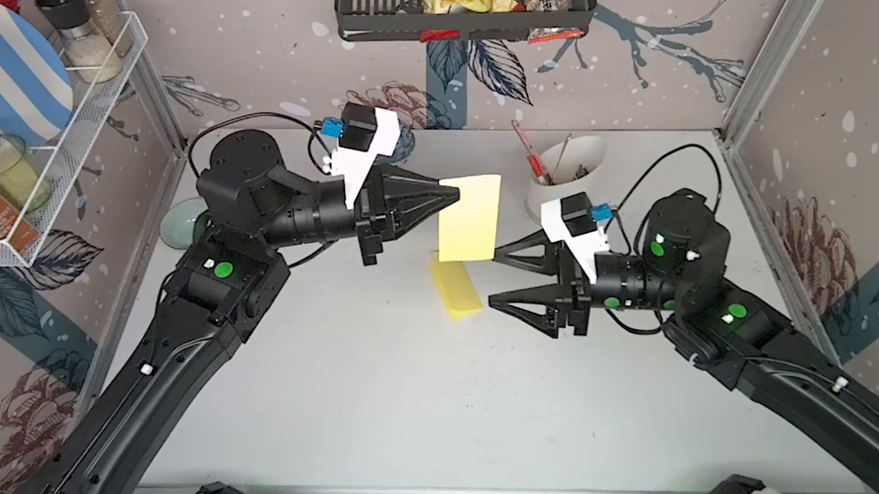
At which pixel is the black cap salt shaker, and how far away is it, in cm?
(94, 62), 84.7 cm
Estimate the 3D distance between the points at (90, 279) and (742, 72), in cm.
129.1
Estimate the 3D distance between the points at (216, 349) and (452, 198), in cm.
25.0
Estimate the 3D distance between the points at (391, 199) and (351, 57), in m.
0.68
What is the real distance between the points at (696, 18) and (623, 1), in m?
0.16
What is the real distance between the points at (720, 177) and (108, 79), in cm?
82.9
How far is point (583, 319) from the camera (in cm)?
58.7
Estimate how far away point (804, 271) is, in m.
1.05
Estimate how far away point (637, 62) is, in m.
1.19
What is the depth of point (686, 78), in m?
1.20
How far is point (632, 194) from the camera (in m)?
0.56
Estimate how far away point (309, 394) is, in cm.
93.7
